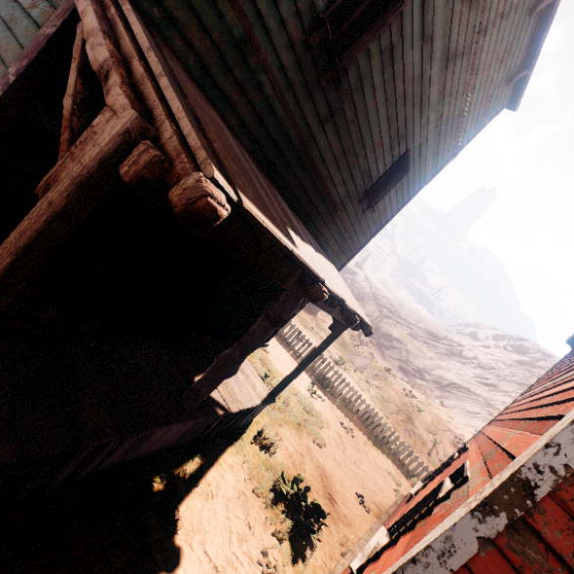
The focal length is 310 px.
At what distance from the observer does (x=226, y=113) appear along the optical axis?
3.71 meters

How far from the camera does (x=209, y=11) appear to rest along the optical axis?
290cm

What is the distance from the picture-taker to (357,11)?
390cm

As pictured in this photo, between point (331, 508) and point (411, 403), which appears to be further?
point (411, 403)

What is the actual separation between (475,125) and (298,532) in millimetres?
10582

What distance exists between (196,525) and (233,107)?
18.1ft

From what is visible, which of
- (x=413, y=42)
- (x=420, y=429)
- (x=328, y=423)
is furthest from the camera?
(x=420, y=429)

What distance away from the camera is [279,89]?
155 inches

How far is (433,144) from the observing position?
25.2ft

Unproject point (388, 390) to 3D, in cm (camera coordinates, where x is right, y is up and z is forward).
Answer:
(735, -744, 2254)

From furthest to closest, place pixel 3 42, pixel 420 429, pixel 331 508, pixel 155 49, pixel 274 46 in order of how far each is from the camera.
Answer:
pixel 420 429 → pixel 331 508 → pixel 274 46 → pixel 3 42 → pixel 155 49

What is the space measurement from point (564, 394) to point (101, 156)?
4139mm

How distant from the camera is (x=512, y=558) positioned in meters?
1.74

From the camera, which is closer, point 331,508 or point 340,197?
point 340,197

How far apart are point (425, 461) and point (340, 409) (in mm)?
7834

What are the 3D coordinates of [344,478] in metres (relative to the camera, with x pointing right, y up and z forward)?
(1.68, -5.51, 9.10)

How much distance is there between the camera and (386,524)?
5482mm

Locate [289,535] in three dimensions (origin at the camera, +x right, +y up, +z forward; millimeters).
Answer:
(48, -4298, 5490)

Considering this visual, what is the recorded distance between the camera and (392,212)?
29.6ft

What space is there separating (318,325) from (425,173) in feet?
76.1

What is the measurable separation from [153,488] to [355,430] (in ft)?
34.5

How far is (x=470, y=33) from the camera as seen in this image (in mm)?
5543

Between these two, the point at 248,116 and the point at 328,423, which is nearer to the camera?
the point at 248,116
